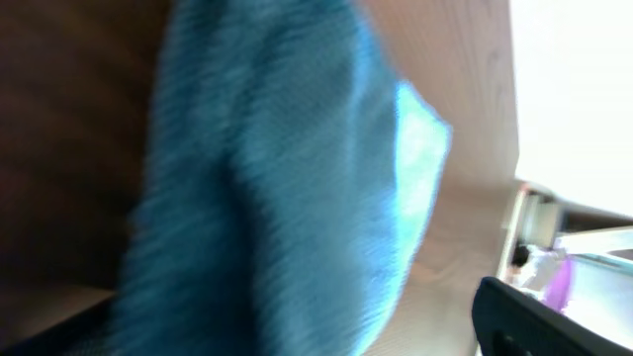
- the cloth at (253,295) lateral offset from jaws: Left 1.6 cm.
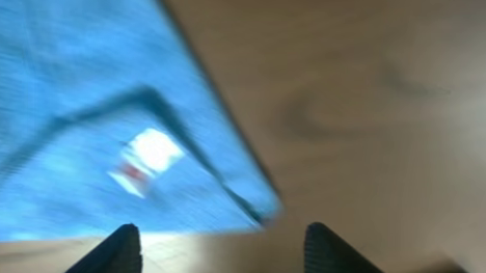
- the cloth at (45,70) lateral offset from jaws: Left 10.5 cm.
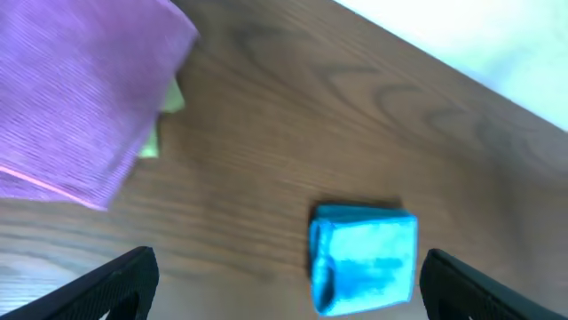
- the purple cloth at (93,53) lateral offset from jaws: Left 11.4 cm.
